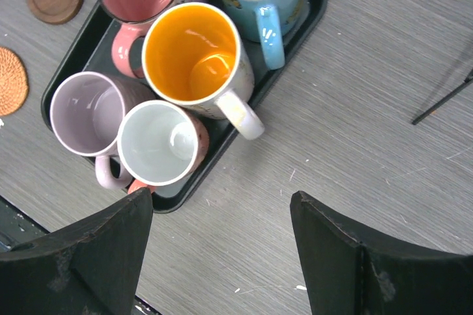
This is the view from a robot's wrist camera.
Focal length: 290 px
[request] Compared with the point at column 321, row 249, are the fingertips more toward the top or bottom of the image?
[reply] top
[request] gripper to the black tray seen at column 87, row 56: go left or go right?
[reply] left
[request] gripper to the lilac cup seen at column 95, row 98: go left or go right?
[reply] left
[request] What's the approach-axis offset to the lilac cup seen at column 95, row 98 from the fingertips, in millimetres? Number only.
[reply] 221
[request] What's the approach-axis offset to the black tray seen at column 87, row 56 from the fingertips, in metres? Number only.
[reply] 0.275
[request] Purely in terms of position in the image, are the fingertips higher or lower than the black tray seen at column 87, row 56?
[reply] lower
